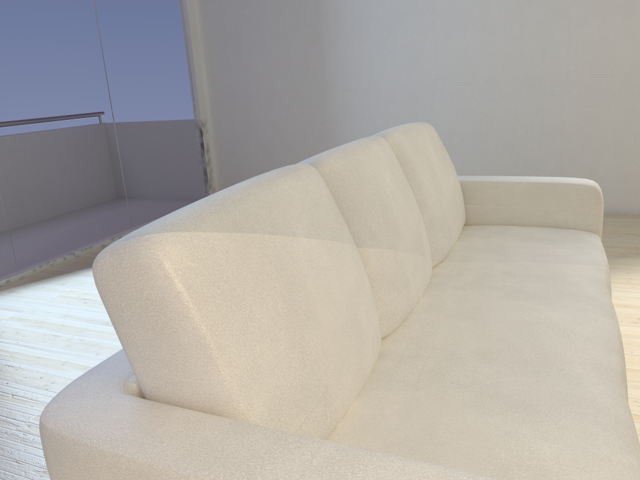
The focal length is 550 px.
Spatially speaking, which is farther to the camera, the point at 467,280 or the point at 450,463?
the point at 467,280

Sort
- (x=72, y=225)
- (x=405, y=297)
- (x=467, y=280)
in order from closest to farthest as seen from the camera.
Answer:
(x=405, y=297) < (x=467, y=280) < (x=72, y=225)

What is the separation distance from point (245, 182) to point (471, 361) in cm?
68

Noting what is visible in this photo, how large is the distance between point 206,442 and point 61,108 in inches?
134

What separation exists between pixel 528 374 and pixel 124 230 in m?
3.54

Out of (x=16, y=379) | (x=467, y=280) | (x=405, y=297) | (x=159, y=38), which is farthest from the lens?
(x=159, y=38)

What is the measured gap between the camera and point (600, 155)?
3846 mm

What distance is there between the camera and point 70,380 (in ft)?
6.97

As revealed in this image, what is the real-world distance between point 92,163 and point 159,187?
2.36 ft

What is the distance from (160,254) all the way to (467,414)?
26.6 inches

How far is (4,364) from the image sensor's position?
2.29m

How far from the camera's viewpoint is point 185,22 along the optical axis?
4.70 meters

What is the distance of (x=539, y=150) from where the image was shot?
13.1 ft

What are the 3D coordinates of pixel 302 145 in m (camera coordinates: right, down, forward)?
(-0.15, -0.80, 4.73)

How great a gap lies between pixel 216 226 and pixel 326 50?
12.5 feet

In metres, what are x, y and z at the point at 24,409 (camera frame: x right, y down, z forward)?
(-1.04, 0.59, 1.94)

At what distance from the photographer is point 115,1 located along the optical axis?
3973 mm

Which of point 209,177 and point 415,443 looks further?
point 209,177

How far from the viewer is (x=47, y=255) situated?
3.56 metres

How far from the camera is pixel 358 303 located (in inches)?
49.2

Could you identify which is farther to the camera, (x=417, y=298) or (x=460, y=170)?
(x=460, y=170)

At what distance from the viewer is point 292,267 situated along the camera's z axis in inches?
41.5

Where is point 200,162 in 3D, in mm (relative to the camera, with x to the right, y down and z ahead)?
(-1074, -702, 5002)
